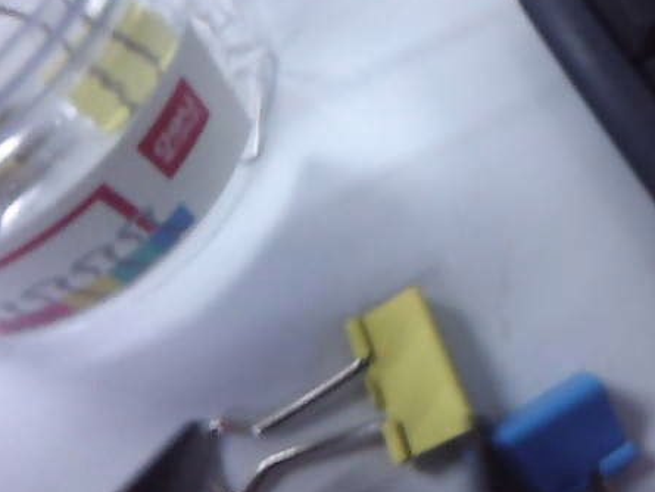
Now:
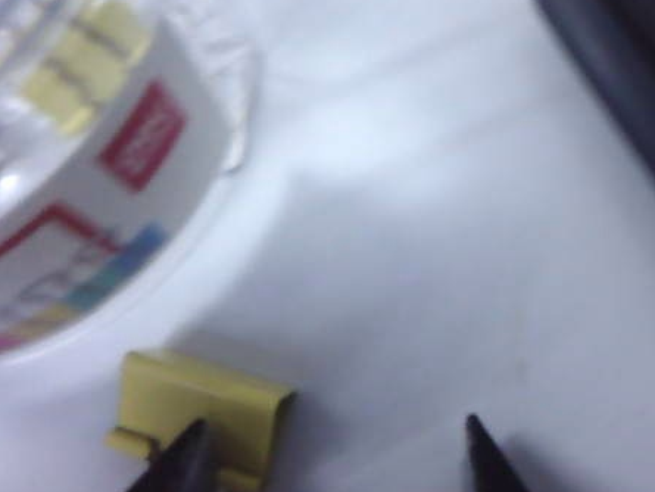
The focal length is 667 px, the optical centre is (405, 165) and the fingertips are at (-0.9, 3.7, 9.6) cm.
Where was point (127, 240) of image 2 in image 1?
[161, 220]
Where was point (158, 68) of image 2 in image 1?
[186, 69]
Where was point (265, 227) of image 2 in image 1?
[282, 209]
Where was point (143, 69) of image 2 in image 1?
[173, 71]
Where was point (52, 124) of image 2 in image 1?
[94, 124]
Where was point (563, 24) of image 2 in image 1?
[541, 19]
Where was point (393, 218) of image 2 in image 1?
[396, 200]
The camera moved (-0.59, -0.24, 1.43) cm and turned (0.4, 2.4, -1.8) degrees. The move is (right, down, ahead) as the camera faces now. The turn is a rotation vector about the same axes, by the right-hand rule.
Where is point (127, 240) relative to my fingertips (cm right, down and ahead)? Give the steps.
In image 1: (161, 220)
Lens distortion: small
With the camera's turn undone = (161, 220) rotated by (-0.4, -2.4, 1.8) degrees = (127, 217)
Shift in y = 217 - 240 = -23 px
Pixels from centre = 217 - 165 = 52 px
Depth = (focal length × move down - pixels from centre × move ahead) / shift = (667 × (-0.24) - 52 × 1.43) / (-23) = (-160.08 - 74.36) / (-23) = -234.44 / (-23) = 10.2 cm
Right of the camera = (x - centre x) × depth / focal length = (127 - 405) × 10.2 / 667 = -4.3 cm
Down from the camera = (y - centre y) × depth / focal length = (240 - 165) × 10.2 / 667 = 1.1 cm
From the fingertips = (right, down, depth) - fingertips = (-4.3, 1.1, 10.2) - (-0.9, 3.7, 9.6) = (-3.4, -2.6, 0.6) cm
Between the fingers? no
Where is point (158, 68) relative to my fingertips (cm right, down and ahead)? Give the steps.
In image 1: (186, 69)
Lens distortion: small
With the camera's turn undone = (186, 69) rotated by (-0.4, -2.4, 1.8) degrees = (158, 65)
Shift in y = 65 - 68 = -3 px, too small to triangulate
Estimated depth ≈ 8.9 cm
Right of the camera = (x - centre x) × depth / focal length = (158 - 405) × 8.9 / 667 = -3.3 cm
Down from the camera = (y - centre y) × depth / focal length = (68 - 165) × 8.9 / 667 = -1.3 cm
From the fingertips = (right, down, depth) - fingertips = (-3.3, -1.3, 8.9) - (-0.9, 3.7, 9.6) = (-2.4, -5.0, -0.7) cm
Between the fingers? no
